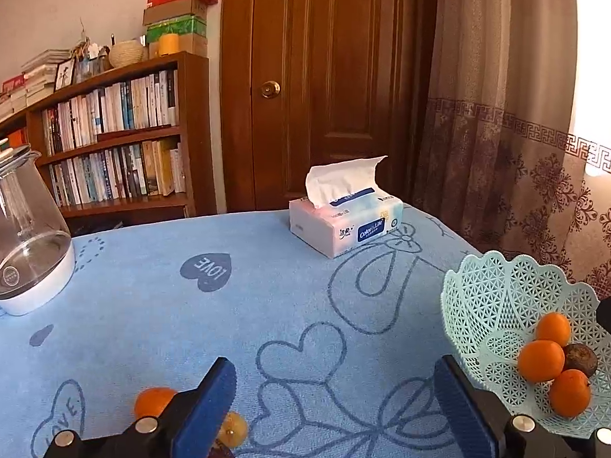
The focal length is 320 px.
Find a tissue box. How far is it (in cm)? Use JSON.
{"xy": [362, 216], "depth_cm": 37.1}
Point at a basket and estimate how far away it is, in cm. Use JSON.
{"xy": [495, 300], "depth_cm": 28.8}
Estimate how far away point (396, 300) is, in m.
0.307
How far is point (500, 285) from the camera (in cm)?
29.0
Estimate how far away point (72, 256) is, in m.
0.313
